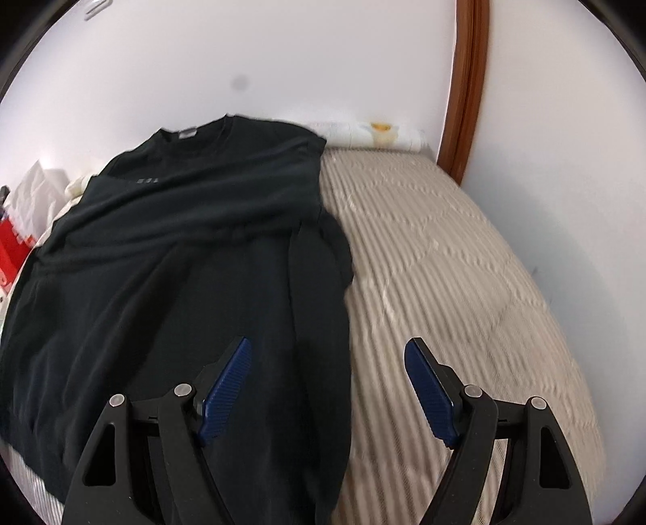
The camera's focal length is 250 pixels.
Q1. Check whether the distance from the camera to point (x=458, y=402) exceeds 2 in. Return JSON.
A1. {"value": true}

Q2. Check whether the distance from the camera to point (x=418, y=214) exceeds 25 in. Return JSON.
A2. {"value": false}

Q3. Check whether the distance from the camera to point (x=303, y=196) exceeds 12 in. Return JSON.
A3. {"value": false}

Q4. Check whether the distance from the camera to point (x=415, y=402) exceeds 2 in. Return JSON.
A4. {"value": true}

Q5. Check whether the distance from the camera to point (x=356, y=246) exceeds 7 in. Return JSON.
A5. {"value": true}

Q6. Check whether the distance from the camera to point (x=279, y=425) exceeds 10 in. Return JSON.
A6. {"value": false}

